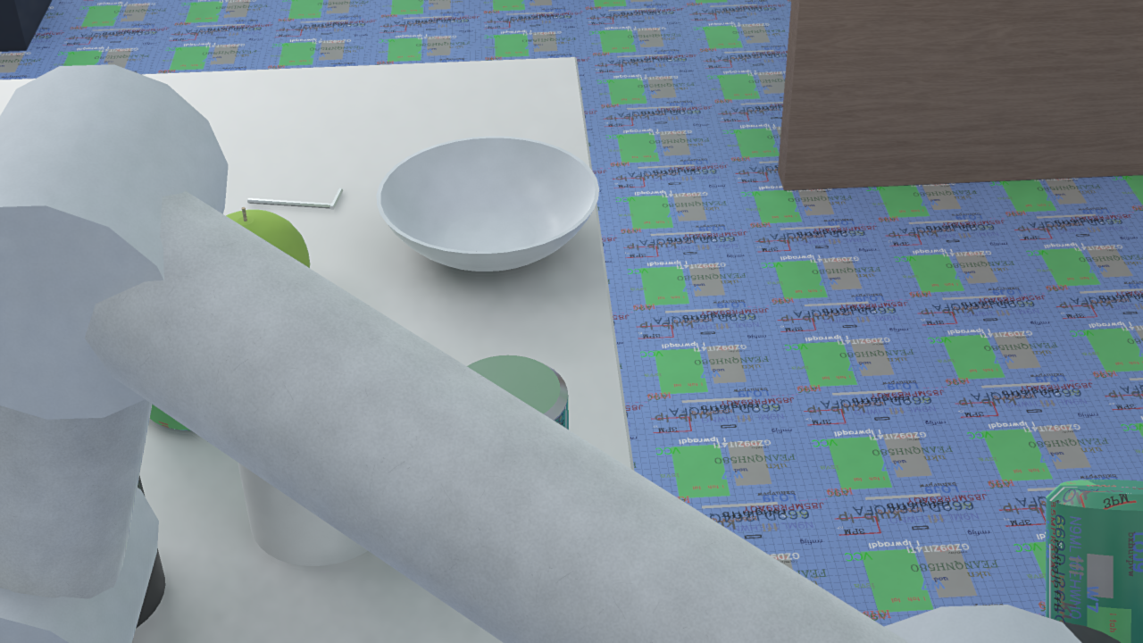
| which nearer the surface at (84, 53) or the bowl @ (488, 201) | the bowl @ (488, 201) |
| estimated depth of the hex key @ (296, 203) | 116.0 cm |
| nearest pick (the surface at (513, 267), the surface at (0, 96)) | the surface at (513, 267) |
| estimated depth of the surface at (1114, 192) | 277.0 cm |
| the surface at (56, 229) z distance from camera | 46.4 cm |
